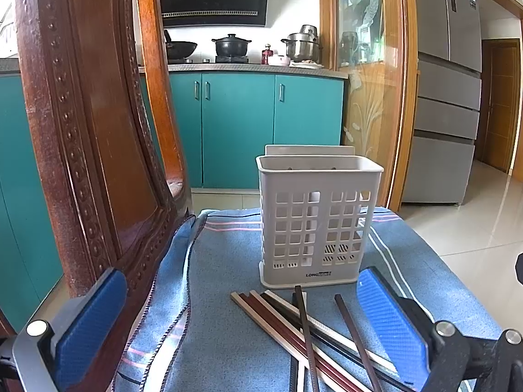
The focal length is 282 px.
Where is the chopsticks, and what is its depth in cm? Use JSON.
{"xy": [317, 333], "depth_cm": 26.2}
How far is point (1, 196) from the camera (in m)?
0.55
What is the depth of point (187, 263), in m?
0.36
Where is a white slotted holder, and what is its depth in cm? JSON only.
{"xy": [317, 216], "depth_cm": 30.7}
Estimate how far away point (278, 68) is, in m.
1.49
